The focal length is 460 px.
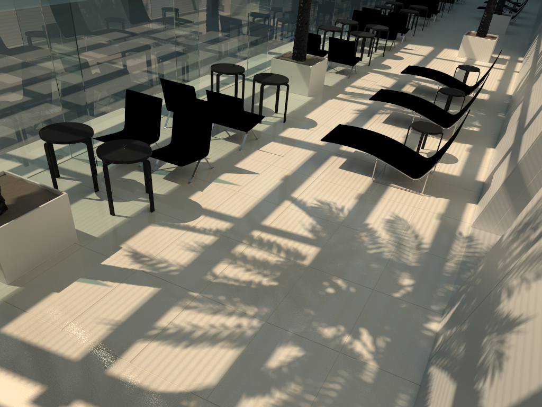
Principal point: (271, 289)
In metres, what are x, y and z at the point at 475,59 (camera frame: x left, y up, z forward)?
(-6.63, 7.48, 15.00)

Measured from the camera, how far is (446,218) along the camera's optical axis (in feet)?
22.2

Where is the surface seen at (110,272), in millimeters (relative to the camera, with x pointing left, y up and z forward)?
(1807, 195, 5191)

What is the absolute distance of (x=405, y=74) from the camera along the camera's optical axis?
1288cm

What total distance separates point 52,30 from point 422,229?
564 cm

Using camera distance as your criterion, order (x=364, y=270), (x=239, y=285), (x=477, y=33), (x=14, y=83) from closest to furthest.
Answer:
(x=239, y=285)
(x=364, y=270)
(x=14, y=83)
(x=477, y=33)

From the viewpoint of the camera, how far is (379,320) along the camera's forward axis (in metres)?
4.94

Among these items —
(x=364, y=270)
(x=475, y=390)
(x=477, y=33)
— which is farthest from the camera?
(x=477, y=33)

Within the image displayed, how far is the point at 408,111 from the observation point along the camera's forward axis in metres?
10.4

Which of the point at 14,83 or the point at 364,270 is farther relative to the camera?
the point at 14,83

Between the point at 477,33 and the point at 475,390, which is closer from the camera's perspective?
the point at 475,390

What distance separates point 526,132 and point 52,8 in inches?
260

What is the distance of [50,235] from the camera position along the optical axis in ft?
17.0

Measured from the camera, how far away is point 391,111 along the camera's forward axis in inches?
408

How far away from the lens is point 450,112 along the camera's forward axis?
34.8ft

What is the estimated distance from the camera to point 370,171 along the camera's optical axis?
779cm

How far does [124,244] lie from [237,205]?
5.69 feet

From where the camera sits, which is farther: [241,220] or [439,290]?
[241,220]

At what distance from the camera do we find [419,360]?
4.53 m

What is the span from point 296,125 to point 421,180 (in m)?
2.90

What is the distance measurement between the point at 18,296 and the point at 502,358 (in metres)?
4.47

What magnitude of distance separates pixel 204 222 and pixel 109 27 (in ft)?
11.8

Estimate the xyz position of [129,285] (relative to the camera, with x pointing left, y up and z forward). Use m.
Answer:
(1.54, 0.04, 5.04)
